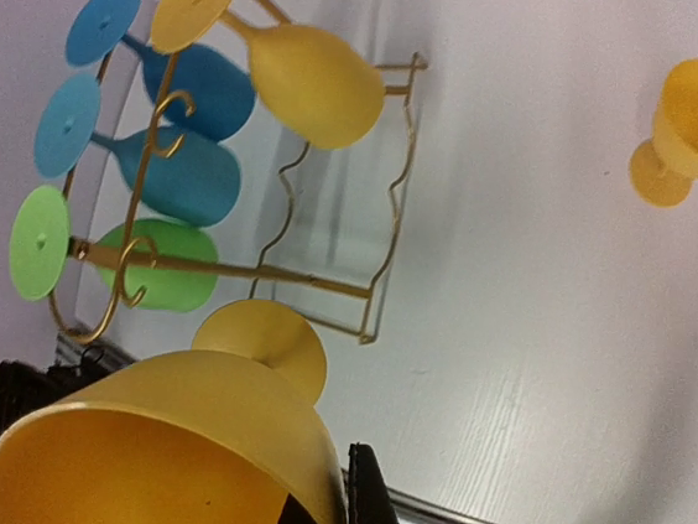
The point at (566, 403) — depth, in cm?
38.5 centimetres
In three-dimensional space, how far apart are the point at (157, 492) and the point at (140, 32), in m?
0.960 metres
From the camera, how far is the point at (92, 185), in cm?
76.2 centimetres
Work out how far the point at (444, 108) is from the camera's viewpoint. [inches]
18.7 inches
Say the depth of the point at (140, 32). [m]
0.766 metres
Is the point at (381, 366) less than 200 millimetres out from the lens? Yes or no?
no
